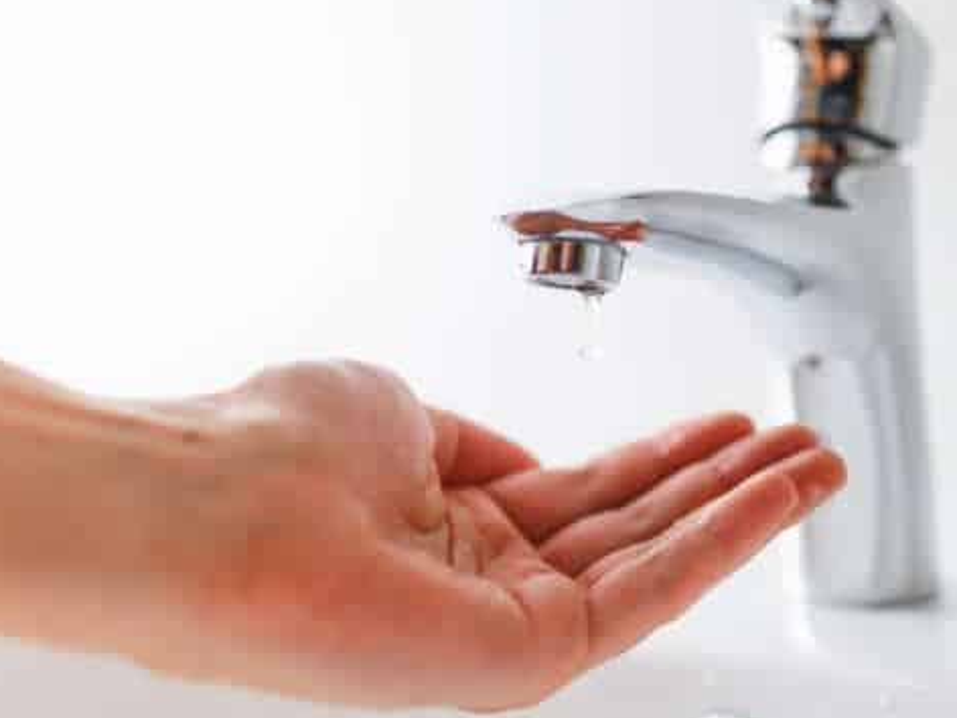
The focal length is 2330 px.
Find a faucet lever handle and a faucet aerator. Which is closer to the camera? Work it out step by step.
Faucet lever handle: at (828, 47), depth ~ 56.8 cm
Faucet aerator: at (574, 262), depth ~ 51.6 cm
Comparison: 51.6 < 56.8
Closer: faucet aerator
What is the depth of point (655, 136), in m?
0.759
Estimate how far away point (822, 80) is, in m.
0.570
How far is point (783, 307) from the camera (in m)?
0.588
